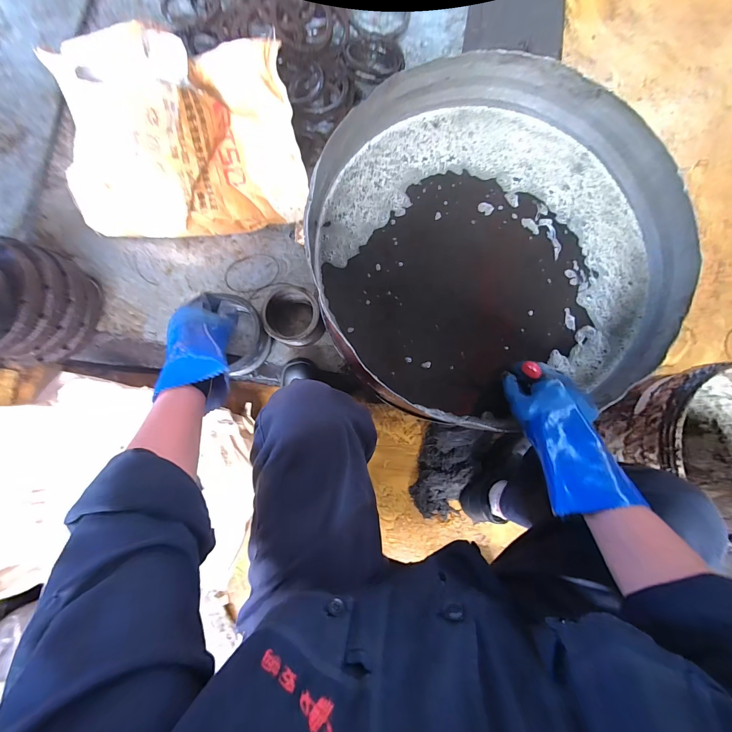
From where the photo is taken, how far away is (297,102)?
0.791 meters

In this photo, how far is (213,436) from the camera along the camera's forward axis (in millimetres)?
726

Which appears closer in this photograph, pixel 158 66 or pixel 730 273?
pixel 158 66

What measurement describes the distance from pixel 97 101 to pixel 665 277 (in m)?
1.080

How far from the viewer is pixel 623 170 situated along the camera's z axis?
0.544 meters

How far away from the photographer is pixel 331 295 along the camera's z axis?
52.3 cm

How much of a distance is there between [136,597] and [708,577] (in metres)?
0.432

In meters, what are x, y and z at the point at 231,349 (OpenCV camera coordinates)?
(-0.302, -0.037, 0.735)

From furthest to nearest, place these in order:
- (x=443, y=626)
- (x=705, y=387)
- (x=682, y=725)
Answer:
(x=705, y=387)
(x=443, y=626)
(x=682, y=725)

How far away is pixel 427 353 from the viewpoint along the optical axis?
522mm

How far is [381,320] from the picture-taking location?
0.524 m

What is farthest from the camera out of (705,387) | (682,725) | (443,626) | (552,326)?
(705,387)

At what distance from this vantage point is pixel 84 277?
0.730 meters

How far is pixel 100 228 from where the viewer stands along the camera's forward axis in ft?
2.347

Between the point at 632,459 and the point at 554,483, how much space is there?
32.7 cm

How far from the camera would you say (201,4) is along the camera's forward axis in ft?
2.623

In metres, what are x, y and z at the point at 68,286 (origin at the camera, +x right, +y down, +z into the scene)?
(-0.596, -0.160, 0.656)

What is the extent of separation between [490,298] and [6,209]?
1.083 meters

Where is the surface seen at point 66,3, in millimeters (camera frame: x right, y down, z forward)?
(-735, -891, 805)

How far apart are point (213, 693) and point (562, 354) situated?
56.7cm

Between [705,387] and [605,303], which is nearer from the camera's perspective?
[605,303]

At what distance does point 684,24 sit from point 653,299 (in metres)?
1.025

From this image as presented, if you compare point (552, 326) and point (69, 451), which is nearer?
point (552, 326)
